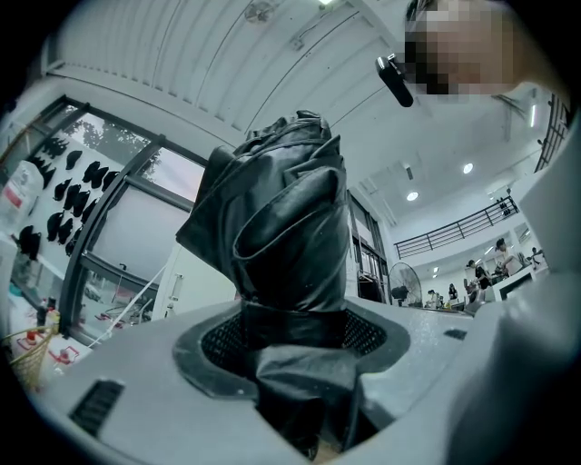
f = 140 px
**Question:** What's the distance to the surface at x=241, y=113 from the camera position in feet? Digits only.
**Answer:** 4.2

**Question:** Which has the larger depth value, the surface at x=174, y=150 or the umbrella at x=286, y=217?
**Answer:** surface at x=174, y=150

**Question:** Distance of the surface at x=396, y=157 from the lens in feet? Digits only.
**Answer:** 4.5

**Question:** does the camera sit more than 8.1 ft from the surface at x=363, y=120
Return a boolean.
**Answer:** false

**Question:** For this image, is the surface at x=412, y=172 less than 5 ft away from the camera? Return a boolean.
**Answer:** false

